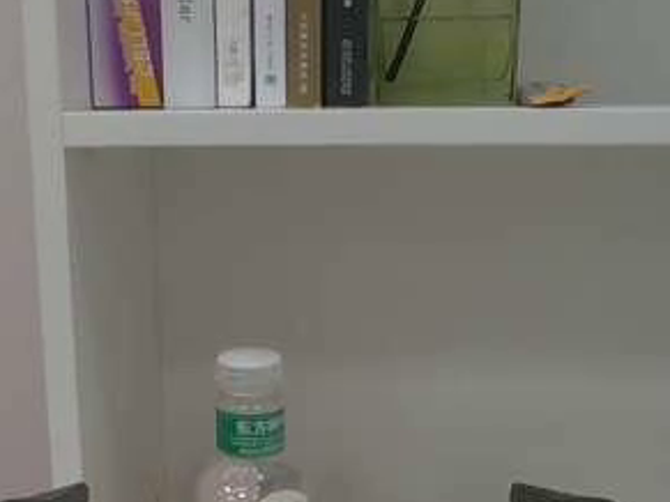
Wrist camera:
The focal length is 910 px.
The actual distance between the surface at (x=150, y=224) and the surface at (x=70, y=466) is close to 25 cm.
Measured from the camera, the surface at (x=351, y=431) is 75 cm away.
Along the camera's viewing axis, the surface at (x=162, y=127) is 47 cm out.
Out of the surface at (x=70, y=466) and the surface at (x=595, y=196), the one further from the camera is the surface at (x=595, y=196).
